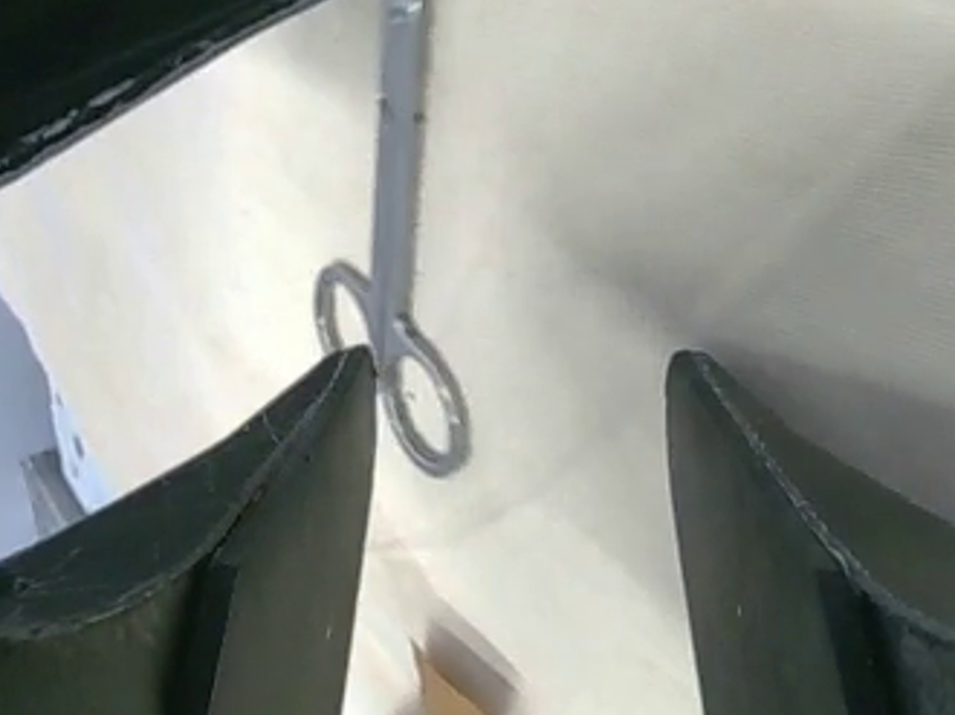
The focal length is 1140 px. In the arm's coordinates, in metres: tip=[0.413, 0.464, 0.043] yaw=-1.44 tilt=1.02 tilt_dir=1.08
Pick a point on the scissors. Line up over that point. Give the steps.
Scissors: at (380, 293)
Going straight down, the gripper lands at: (625, 340)
Error right in the picture ≈ -0.070 m
Error up in the picture ≈ -0.016 m (measured parallel to the ground, though from here the point appears above the landing spot)
Picture right, in the arm's axes = (cos(yaw), sin(yaw)) = (cos(-1.44), sin(-1.44)) = (0.130, -0.991)
Picture up, in the arm's axes = (-sin(yaw), cos(yaw)) = (0.991, 0.130)
Move = error right · picture right + error up · picture up = -0.070 · (0.130, -0.991) + (-0.016) · (0.991, 0.130) = (-0.025, 0.067) m
New position = tip + move = (0.413, 0.464) + (-0.025, 0.067) = (0.388, 0.531) m
Distance to move = √((-0.025)² + 0.067²) = 0.072 m
Lined up before the move (within 0.02 m)? 0.072 ≥ 0.02, so no
